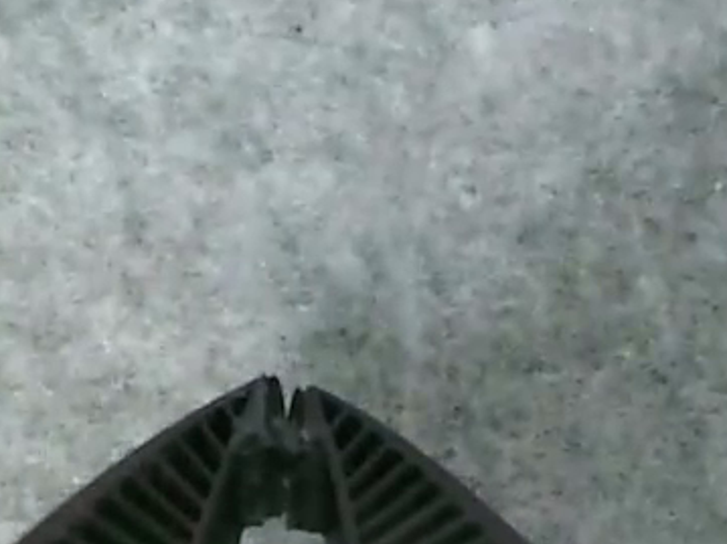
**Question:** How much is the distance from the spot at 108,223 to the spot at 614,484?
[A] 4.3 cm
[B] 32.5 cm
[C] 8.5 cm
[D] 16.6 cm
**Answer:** [C]

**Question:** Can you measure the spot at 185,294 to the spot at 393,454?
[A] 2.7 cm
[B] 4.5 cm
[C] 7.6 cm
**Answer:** [B]

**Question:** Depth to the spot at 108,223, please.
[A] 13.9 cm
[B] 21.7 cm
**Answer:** [A]

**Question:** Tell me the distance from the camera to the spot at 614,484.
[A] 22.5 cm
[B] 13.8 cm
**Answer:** [B]

